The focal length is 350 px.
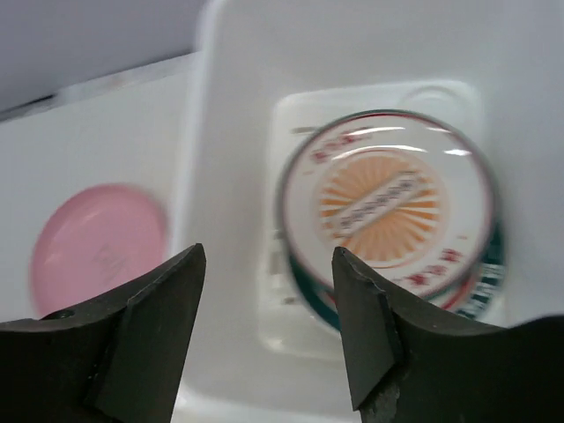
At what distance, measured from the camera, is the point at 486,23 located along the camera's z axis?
0.29 meters

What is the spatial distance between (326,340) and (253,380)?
0.318 ft

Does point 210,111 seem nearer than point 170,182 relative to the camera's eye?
Yes

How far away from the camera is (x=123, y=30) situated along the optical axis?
46.1 centimetres

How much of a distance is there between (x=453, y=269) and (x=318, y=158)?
16.3 centimetres

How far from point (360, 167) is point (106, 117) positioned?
0.39 metres

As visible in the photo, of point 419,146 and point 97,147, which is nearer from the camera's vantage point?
point 419,146

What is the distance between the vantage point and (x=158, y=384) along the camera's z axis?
0.09 m

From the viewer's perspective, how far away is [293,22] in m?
0.32

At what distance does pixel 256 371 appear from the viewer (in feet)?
1.01

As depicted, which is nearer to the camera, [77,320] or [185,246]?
[77,320]

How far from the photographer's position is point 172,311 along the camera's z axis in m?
0.10

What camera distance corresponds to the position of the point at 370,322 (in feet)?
0.28

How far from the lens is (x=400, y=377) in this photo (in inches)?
2.51

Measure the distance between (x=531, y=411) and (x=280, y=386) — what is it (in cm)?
27.2

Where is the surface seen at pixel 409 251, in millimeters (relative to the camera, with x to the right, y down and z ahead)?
(113, 31, 308)

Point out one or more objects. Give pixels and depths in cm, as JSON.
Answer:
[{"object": "orange-centred plate", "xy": [388, 207], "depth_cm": 32.4}]

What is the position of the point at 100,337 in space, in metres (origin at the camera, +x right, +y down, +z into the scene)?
(-0.034, 0.023, 0.064)
